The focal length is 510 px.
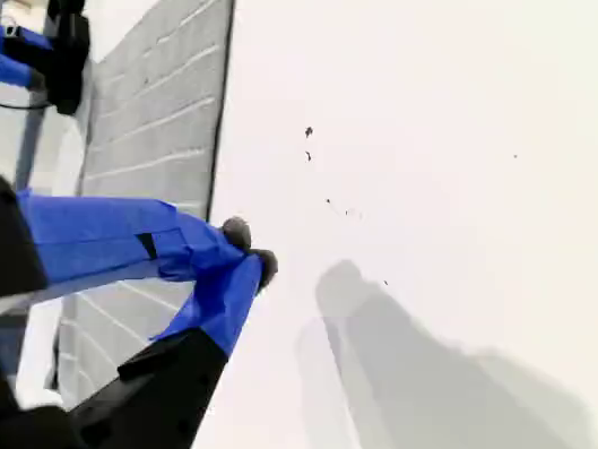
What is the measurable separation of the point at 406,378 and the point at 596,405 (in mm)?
46

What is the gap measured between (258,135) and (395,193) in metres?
0.082

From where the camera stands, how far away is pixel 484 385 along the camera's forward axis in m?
0.115

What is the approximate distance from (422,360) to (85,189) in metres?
0.400

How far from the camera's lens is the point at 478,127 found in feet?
0.396

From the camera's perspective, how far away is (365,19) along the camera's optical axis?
0.156 metres

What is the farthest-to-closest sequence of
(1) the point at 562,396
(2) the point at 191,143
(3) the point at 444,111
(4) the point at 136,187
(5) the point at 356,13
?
(4) the point at 136,187 → (2) the point at 191,143 → (5) the point at 356,13 → (3) the point at 444,111 → (1) the point at 562,396

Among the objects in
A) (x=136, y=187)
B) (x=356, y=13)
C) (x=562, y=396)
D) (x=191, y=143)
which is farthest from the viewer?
(x=136, y=187)

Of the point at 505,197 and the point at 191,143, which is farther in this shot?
the point at 191,143

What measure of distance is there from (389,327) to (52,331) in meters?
0.478

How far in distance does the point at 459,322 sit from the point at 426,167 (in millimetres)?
40

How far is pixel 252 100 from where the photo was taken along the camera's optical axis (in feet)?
0.694

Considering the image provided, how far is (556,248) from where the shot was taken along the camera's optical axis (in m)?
0.105

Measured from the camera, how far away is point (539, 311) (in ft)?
0.348

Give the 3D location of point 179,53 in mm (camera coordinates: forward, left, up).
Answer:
(288, 68, 97)

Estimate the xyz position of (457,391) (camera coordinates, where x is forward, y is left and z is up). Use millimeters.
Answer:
(120, -36, -39)

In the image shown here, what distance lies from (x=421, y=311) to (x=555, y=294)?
0.035 metres

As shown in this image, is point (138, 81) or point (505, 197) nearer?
point (505, 197)

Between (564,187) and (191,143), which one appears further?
(191,143)

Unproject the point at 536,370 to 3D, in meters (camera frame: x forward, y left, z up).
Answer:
(0.106, -0.048, -0.029)

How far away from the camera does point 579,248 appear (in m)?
0.101

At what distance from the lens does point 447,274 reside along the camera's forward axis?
12.5 cm

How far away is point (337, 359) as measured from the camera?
0.154 m
